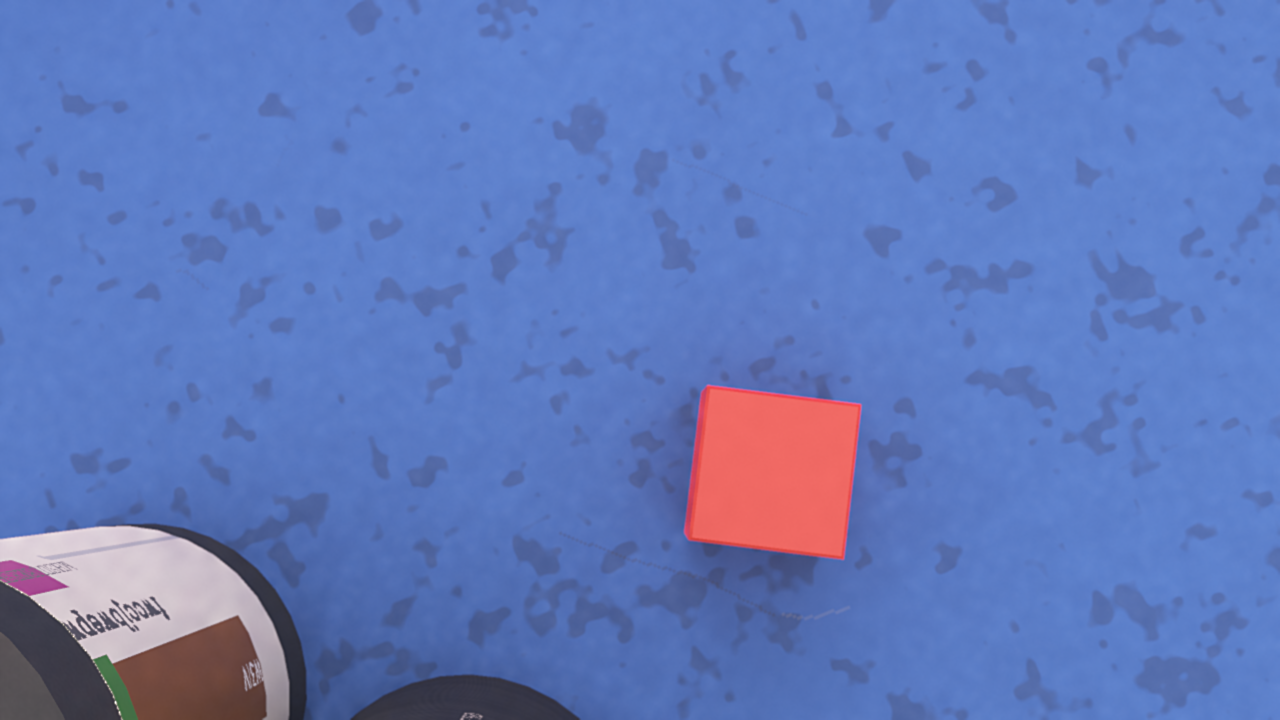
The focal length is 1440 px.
### From the camera, how far is the spot at pixel (139, 602)?
About 22.5 cm.

### At what distance from the camera does the spot at pixel (18, 644) appear?
About 18.0 cm.

### Please tell me the depth of the cube at (772, 472) as seen from the camera.
About 26.7 cm.

### How much distance separates the camera from the spot at pixel (257, 618)?
About 27.2 cm.

### How far does the camera sit from the spot at pixel (230, 15)?
About 30.2 cm.

### Let me know the depth of the spot at pixel (1210, 20).
About 30.2 cm.

### What's the depth to the spot at pixel (1263, 681)?
About 29.3 cm.

